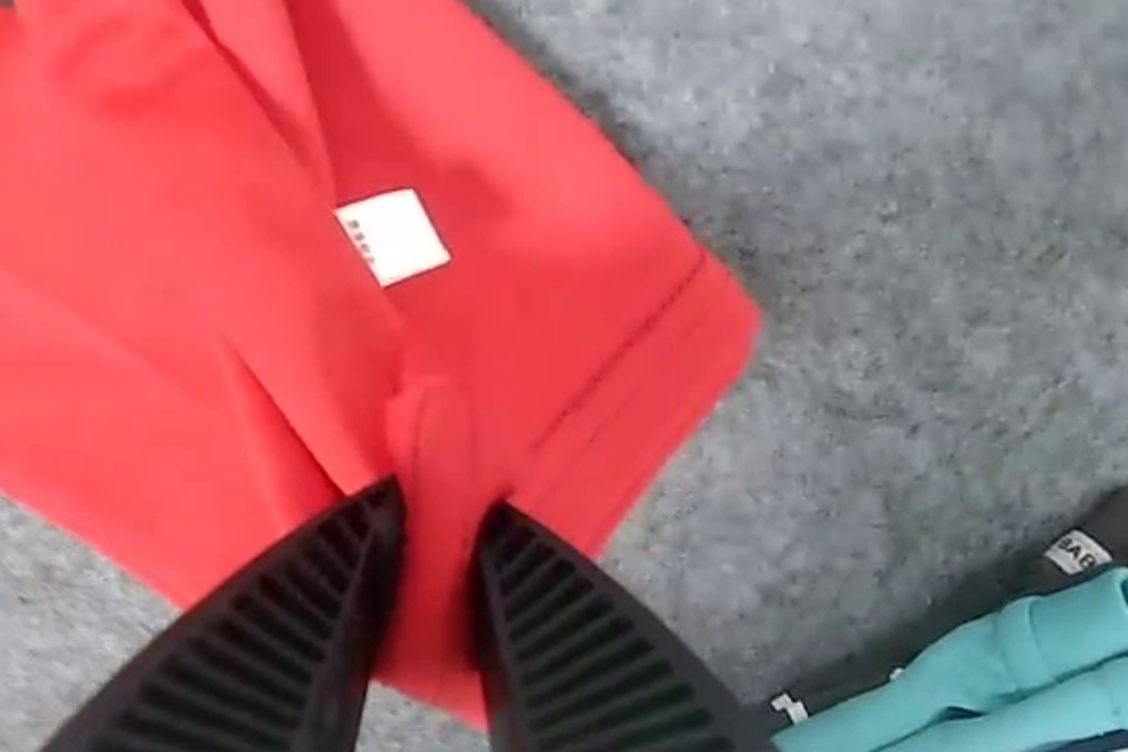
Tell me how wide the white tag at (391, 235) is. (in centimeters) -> 1.5 centimeters
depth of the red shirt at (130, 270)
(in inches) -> 7.2 inches
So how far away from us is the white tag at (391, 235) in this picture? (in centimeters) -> 18.0 centimeters
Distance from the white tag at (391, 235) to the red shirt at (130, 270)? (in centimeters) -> 5.2 centimeters
